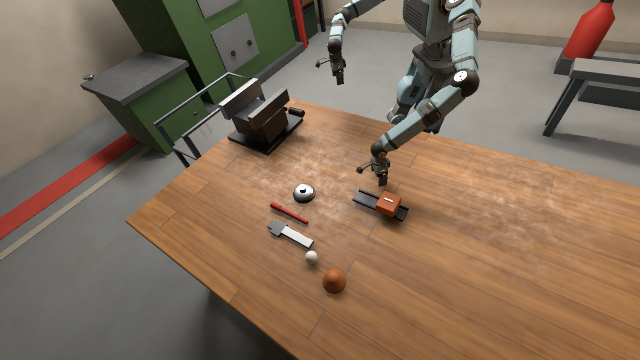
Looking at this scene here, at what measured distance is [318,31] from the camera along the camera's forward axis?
191.37 inches

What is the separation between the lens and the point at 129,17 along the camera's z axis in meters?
3.160

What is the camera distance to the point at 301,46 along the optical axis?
14.211 feet

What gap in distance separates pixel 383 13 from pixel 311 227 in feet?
14.118

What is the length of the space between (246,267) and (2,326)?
2.381 m

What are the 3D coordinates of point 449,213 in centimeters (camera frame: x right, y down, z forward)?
(54.6, 14.1, 116.0)

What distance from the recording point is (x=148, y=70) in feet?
9.502

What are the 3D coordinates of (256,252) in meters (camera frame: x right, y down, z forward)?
(-0.271, 0.309, 1.173)

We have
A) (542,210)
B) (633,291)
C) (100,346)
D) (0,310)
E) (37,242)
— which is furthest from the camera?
(37,242)

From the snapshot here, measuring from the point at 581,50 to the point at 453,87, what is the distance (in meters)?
2.978

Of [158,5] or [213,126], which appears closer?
[213,126]

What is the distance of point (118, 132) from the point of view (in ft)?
11.887

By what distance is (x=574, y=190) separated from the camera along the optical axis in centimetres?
114.4

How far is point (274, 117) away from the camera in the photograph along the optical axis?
1558 millimetres

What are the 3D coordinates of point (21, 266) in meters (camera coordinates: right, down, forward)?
(-2.605, 0.755, 2.400)

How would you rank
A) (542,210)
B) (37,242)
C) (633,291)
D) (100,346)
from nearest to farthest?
(633,291) < (542,210) < (100,346) < (37,242)

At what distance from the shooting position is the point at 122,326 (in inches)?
75.67

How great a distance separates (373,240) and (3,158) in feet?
14.999

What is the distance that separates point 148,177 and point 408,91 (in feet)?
8.906

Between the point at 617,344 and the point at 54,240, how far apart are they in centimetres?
375.0

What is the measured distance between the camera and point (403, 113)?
6.792ft

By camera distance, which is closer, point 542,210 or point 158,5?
point 542,210

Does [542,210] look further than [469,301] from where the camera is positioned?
Yes
